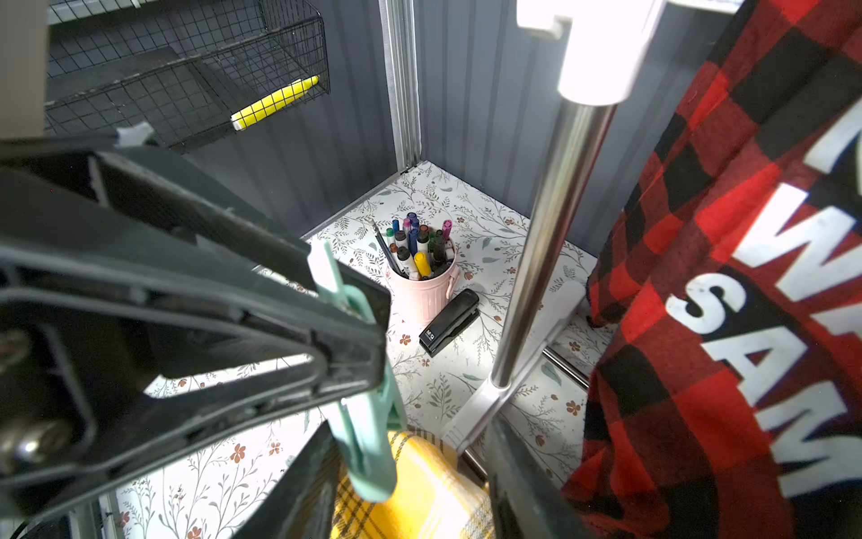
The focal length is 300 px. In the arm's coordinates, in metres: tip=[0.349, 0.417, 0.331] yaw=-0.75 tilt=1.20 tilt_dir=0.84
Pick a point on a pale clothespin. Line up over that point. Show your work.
Pale clothespin: pixel (374, 457)
Where the gripper would land: (431, 503)
Gap right in the picture ≈ -0.011 m
Gap up in the picture ≈ -0.007 m (as if seen from straight overhead; perspective puts the point's pixel above the landing spot)
Picture right, in the arm's axes = (cos(yaw), sin(yaw)) = (cos(-0.75), sin(-0.75)) = (0.732, -0.682)
Picture up, in the arm's axes = (-sin(yaw), cos(yaw)) = (0.682, 0.732)
Move = gap right · picture right + gap up · picture up = -0.011 · (0.732, -0.682) + (-0.007) · (0.682, 0.732) = (-0.013, 0.002) m
New position = tip + move = (0.349, 0.417) + (-0.013, 0.002) = (0.336, 0.419) m
Length of the move = √((-0.013)² + 0.002²) = 0.013 m
Lined up before the move (within 0.02 m)? 0.013 < 0.02, so yes
